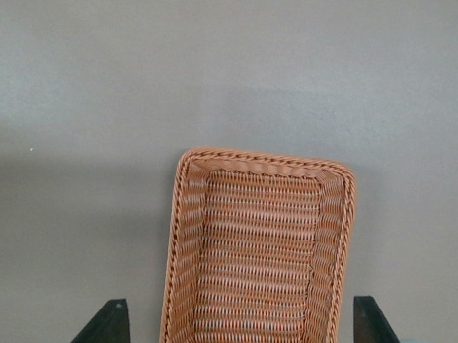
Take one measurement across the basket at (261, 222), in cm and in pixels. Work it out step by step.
Actual size ≈ 23.9 cm
Edge pixels: (168, 263), (343, 283)
Size in the image = √((343 - 168)² + (283 - 263)²) = 176 px
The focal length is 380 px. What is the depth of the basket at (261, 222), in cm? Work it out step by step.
Depth = focal length · actual size / size in the image = 380 · 23.9 / 176 = 51.6 cm
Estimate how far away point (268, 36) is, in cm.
55.3
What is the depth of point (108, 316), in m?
0.132
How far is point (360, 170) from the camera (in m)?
0.568
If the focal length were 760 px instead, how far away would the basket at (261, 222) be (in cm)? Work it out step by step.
Depth = focal length · actual size / size in the image = 760 · 23.9 / 176 = 103.2 cm
